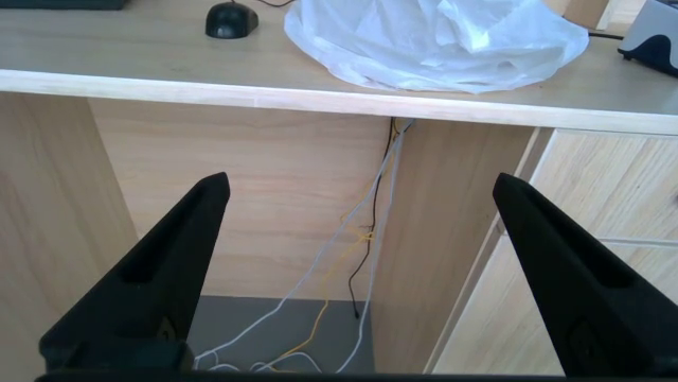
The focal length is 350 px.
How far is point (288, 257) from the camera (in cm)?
110.0
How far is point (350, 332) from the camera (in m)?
1.129
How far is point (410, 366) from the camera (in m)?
0.712
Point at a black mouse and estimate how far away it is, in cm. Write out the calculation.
Position in the image: (231, 22)
Edge pixels: (207, 20), (257, 20)
Size in pixels = 257 - 207 = 50 px
Actual size ~ 6.4 cm
Distance from the camera = focal length * actual size / size in pixels = 350 * 6.4 / 50 = 44.8 cm
